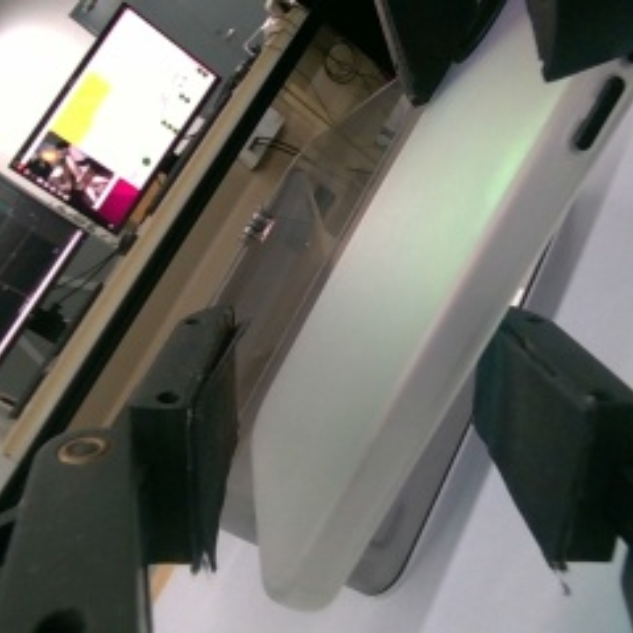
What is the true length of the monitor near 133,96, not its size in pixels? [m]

0.59

